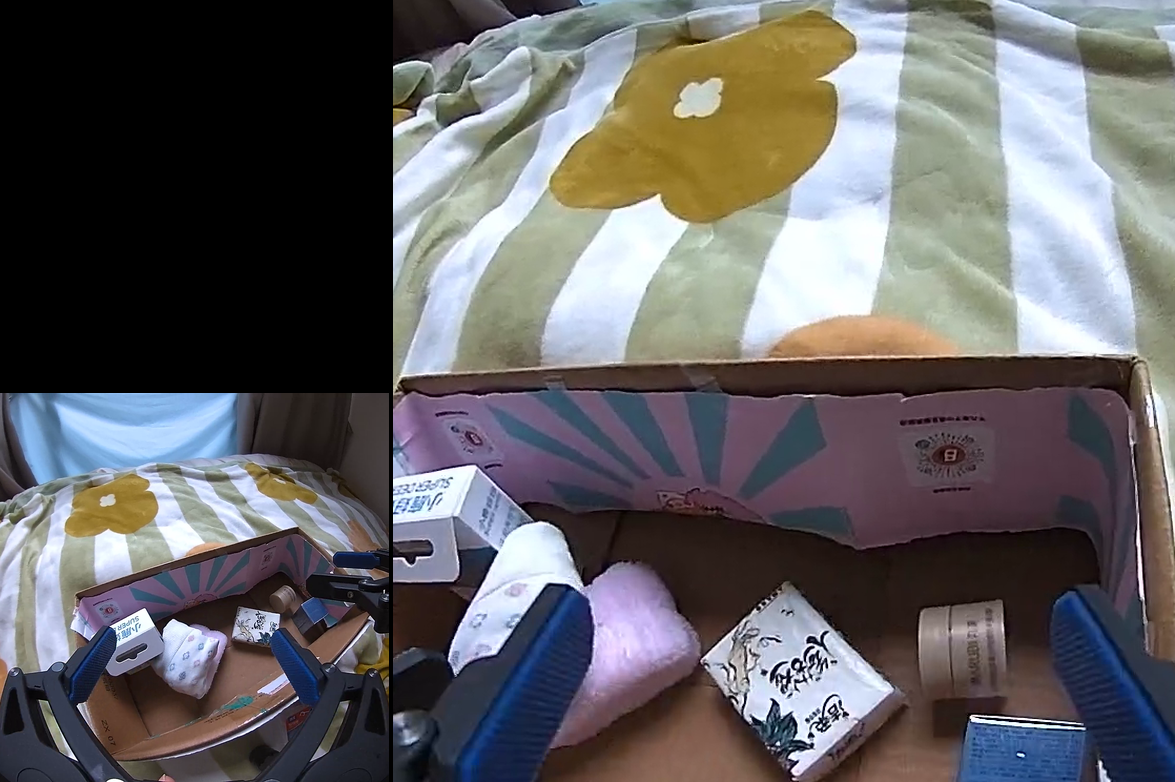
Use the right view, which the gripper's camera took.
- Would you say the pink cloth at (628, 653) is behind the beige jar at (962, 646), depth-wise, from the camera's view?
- yes
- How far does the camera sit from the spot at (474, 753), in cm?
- 6.7 cm, roughly.
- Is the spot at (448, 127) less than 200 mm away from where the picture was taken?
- no
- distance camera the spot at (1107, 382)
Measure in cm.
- Somewhere near 15.4 cm.
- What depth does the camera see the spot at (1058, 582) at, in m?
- It's 0.203 m away.
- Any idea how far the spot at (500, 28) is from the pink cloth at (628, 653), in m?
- Approximately 0.726 m.
